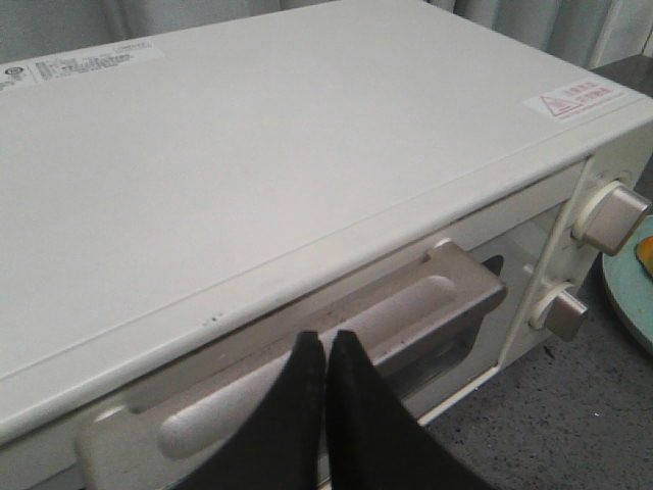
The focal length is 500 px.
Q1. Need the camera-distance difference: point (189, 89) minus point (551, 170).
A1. 30 mm.

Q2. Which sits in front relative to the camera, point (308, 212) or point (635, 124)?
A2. Point (308, 212).

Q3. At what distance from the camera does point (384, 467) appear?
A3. 64 mm.

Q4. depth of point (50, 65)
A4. 237 mm.

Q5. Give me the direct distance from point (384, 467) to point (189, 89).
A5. 195 mm.

